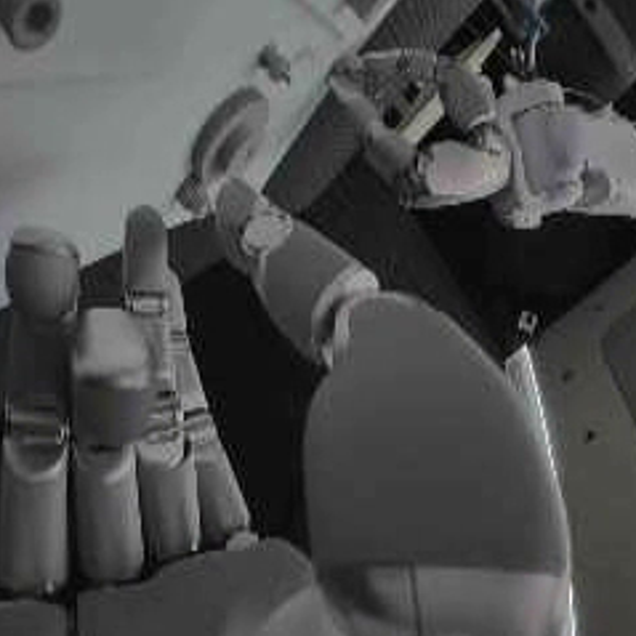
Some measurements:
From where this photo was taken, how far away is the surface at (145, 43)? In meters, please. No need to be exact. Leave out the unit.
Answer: 0.11
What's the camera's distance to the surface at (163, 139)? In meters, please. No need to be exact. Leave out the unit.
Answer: 0.17
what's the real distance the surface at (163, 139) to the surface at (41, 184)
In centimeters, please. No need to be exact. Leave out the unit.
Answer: 7
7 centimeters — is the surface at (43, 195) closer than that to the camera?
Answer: nope
